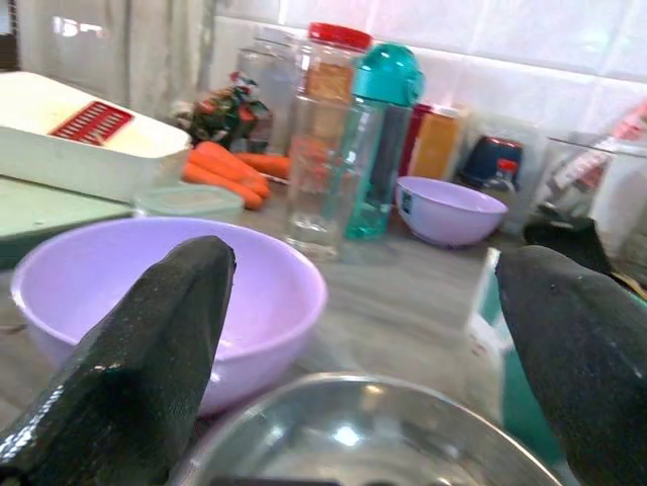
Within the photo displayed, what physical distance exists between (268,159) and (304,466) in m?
0.534

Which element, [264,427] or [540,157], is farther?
[540,157]

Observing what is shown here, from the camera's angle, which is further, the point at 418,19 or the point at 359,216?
the point at 418,19

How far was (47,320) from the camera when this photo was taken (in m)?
0.186

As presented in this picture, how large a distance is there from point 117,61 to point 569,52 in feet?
2.928

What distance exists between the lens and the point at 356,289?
1.147ft

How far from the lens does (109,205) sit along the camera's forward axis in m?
0.368

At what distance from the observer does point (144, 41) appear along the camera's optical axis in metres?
0.881

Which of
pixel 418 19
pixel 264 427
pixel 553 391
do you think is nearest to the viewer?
pixel 553 391

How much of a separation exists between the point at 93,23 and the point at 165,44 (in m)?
0.335

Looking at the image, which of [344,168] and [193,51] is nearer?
[344,168]

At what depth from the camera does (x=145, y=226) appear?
0.247 m

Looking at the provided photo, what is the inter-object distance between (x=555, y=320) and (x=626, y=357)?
0.050 feet

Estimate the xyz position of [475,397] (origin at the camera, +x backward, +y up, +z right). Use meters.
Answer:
(-0.221, -0.087, 0.082)

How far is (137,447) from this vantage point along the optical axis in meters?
0.061

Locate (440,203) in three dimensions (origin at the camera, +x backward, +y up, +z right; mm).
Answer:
(-467, 38, 133)

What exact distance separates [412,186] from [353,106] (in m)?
0.189

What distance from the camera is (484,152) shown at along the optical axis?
574mm

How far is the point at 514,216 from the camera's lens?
581mm

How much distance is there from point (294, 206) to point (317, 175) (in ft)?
0.125

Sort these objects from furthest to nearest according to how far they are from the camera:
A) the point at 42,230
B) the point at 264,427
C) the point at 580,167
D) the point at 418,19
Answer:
the point at 418,19
the point at 580,167
the point at 42,230
the point at 264,427

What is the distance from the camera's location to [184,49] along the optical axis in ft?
2.807

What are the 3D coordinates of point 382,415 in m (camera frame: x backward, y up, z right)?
(-0.187, -0.082, 0.027)
